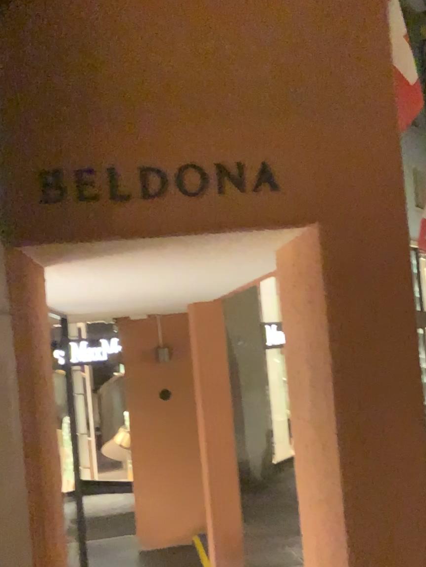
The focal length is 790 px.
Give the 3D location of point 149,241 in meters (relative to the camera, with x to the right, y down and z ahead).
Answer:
(-0.20, -0.13, 2.46)

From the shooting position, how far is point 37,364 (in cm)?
256

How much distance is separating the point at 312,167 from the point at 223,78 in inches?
14.9

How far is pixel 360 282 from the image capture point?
7.92 ft

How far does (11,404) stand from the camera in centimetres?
192

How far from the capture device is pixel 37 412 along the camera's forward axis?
2484mm

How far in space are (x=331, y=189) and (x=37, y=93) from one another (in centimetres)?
91

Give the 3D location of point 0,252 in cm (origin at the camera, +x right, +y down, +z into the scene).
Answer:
(-57, -8, 217)

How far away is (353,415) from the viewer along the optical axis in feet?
7.83

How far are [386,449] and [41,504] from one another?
1.05 meters

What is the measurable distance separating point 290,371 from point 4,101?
1.30 metres

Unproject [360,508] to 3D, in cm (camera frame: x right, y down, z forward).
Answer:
(45, 69, 237)

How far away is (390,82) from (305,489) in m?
1.47

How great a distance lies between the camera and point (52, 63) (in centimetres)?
237

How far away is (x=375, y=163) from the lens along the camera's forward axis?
2437mm

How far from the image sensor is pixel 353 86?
2.46 m

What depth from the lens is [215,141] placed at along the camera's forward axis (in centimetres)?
240

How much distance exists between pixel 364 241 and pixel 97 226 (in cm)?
81
